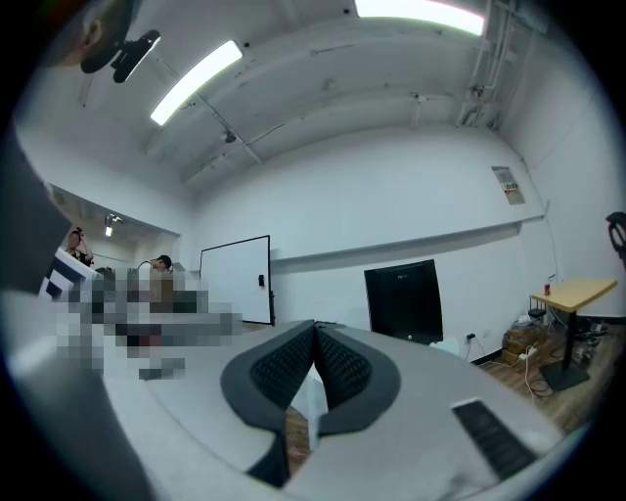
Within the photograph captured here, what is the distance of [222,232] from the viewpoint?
1.948 metres

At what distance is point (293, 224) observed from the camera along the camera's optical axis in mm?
1599

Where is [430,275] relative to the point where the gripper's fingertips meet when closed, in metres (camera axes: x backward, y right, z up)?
(-0.574, 0.643, -0.102)

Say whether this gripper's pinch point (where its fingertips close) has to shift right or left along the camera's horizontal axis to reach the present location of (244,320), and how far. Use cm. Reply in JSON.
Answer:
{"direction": "left", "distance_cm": 73.2}

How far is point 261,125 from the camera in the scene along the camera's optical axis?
5.092 feet

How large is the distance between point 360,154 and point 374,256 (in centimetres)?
122.3

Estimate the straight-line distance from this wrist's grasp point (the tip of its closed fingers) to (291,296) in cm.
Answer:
158.0

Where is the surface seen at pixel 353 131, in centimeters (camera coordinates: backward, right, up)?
(-167.0, 52.3, 157.5)

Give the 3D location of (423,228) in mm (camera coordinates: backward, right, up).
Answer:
(-1197, 1012, 176)

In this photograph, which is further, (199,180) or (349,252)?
(199,180)

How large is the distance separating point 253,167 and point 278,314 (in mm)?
2161

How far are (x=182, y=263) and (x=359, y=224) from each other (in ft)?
9.311

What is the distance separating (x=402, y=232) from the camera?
1250 mm

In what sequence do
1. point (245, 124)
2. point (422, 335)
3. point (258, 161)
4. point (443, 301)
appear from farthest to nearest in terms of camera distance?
point (258, 161), point (245, 124), point (443, 301), point (422, 335)

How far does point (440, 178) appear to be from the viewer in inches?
47.91

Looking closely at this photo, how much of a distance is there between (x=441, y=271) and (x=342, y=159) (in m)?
1.630

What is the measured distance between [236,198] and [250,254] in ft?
3.621

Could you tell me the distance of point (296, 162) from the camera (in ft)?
5.917

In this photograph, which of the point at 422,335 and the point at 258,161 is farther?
the point at 258,161

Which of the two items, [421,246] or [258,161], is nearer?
[421,246]

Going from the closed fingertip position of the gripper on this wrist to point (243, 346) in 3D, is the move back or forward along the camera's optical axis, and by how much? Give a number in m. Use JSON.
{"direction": "back", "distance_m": 0.049}

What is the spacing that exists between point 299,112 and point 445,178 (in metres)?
1.862

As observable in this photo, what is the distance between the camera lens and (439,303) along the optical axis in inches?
24.93

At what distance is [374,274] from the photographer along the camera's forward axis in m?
0.783

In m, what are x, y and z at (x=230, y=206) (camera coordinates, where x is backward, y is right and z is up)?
(-2.015, -1.286, 0.611)

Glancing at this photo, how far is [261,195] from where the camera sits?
1.857 meters

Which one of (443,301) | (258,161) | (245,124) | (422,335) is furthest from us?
(258,161)
